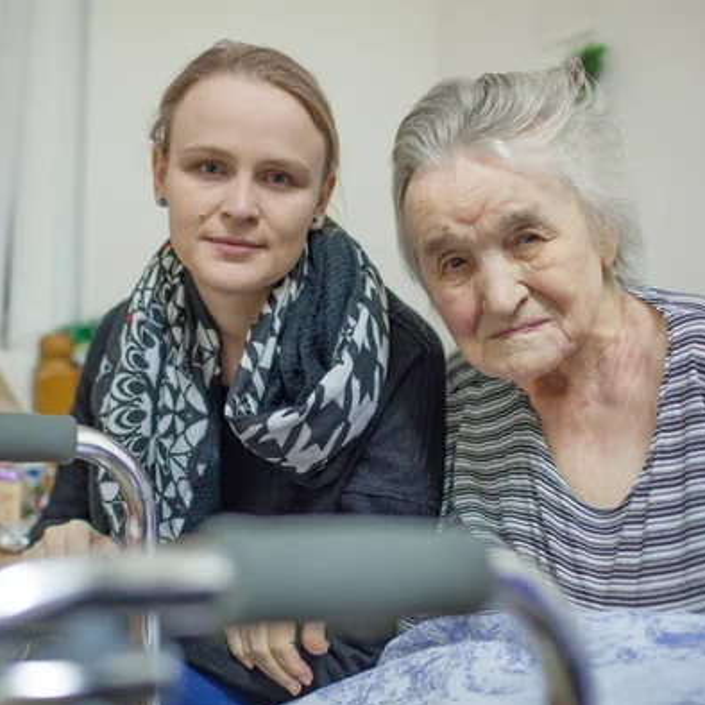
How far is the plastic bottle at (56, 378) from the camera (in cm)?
205.1
